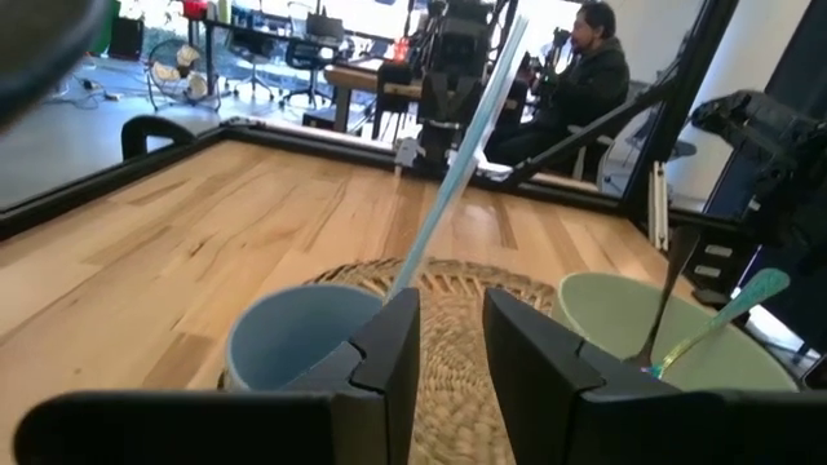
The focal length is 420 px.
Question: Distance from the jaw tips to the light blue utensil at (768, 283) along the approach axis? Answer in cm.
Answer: Around 19.7 cm to go.

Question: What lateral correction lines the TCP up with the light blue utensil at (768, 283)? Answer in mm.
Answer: My estimate is 265 mm to the right.

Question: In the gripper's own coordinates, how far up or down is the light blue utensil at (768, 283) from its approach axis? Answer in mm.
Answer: Shift 90 mm down.

